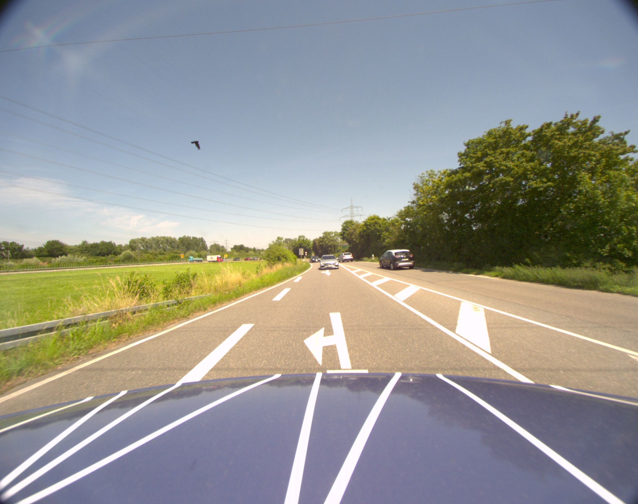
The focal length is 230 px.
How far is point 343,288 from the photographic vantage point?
1121 cm

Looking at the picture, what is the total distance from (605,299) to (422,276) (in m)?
7.78

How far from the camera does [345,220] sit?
51.9 meters

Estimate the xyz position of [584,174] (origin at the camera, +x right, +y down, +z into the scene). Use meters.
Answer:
(11.19, -3.23, 9.87)

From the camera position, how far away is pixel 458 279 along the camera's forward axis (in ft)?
40.9

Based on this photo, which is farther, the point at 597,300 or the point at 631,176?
the point at 631,176

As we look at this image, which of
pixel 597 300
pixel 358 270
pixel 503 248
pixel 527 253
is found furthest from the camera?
pixel 358 270

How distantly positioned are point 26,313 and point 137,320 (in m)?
16.2

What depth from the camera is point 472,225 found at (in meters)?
15.9

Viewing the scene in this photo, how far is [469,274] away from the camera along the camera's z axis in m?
13.3

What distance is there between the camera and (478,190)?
1547cm

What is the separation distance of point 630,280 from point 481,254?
7.05 m

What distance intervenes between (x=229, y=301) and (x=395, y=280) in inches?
350

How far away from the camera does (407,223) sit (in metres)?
24.6

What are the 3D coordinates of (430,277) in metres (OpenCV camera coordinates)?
(6.57, 1.52, 13.65)

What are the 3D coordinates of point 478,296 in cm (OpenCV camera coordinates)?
(561, 157, 818)

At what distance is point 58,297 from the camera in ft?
63.9

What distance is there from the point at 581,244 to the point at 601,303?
4086 millimetres

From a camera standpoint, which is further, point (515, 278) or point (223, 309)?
point (515, 278)

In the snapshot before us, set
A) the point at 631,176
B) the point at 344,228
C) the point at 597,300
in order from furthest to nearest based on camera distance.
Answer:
1. the point at 344,228
2. the point at 631,176
3. the point at 597,300

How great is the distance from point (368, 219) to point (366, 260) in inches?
311

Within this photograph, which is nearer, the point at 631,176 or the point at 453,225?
the point at 631,176

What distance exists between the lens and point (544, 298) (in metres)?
7.43
